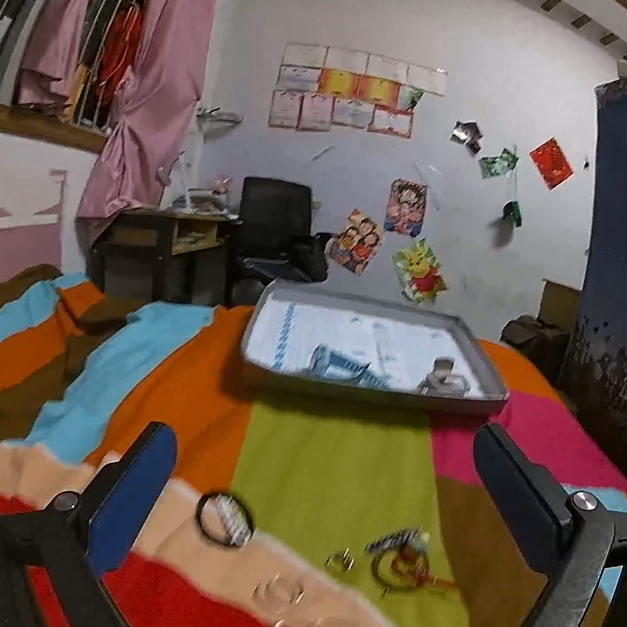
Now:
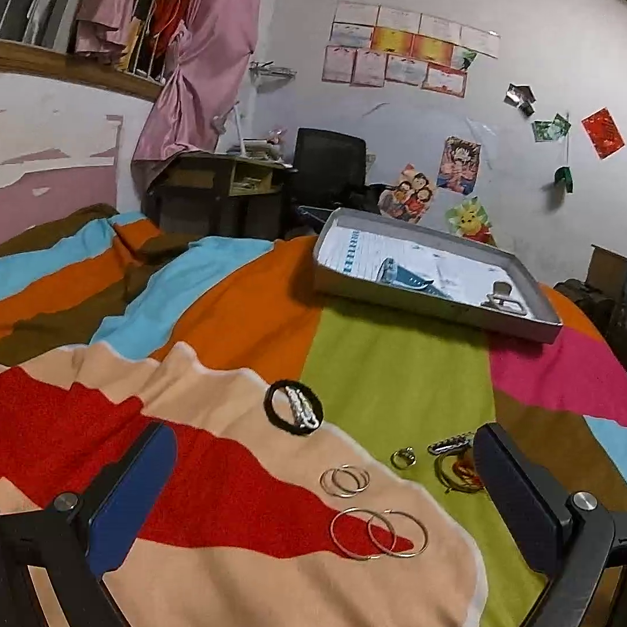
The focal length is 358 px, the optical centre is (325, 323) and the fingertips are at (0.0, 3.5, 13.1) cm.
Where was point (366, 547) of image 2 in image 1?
out of view
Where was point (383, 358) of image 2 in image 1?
[318, 455]
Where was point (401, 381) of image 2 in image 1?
[336, 478]
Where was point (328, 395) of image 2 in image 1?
[261, 502]
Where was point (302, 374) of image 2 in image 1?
[233, 481]
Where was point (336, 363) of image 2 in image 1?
[268, 465]
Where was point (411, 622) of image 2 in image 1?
out of view
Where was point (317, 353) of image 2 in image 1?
[248, 456]
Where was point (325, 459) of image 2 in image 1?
[257, 572]
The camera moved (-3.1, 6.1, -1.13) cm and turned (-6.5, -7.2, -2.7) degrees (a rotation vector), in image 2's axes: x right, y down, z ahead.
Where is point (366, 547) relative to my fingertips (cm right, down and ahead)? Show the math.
Match in image 1: out of view, so can't triangulate
Depth by eye ~ 19.7 cm
Right of the camera ~ 2.6 cm
Down from the camera ~ 14.4 cm
Offset = (right, down, depth) - fingertips = (2.6, 14.4, 19.7) - (0.0, 3.5, 13.1) = (2.6, 10.9, 6.6) cm
Between the fingers? no
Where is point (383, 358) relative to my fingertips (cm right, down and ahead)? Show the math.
Match in image 1: (318, 455)
Lens distortion: too large to triangulate
Depth by eye ~ 38.7 cm
Right of the camera = (x - centre x) * depth / focal length = (383 - 325) * 38.7 / 358 = 6.3 cm
Down from the camera = (y - centre y) * depth / focal length = (358 - 323) * 38.7 / 358 = 3.8 cm
Offset = (right, down, depth) - fingertips = (6.3, 3.8, 38.7) - (0.0, 3.5, 13.1) = (6.3, 0.3, 25.6) cm
Between the fingers? no
